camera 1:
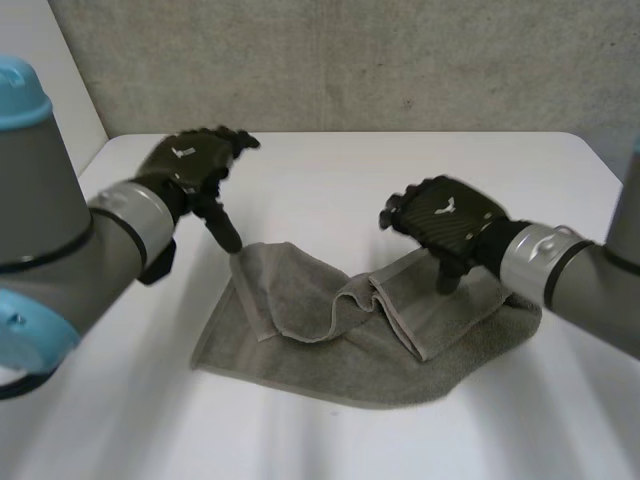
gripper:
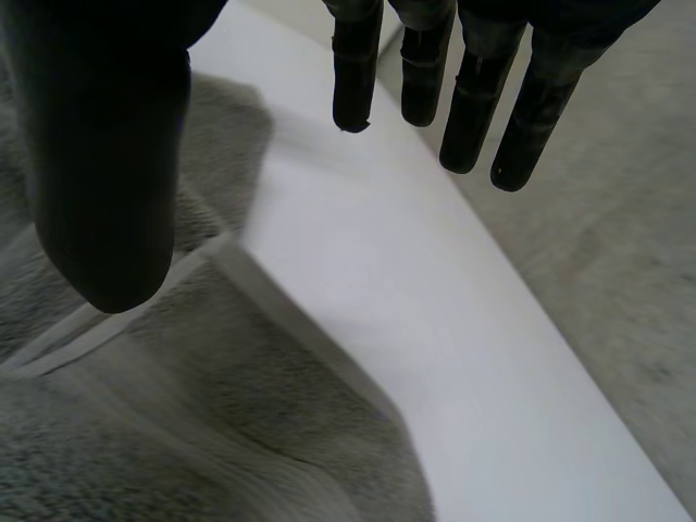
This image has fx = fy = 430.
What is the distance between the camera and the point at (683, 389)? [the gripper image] 513 mm
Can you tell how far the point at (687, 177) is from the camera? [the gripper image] 529 mm
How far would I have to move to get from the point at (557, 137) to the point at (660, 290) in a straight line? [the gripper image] 262 mm
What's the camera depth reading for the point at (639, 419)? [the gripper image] 541 mm
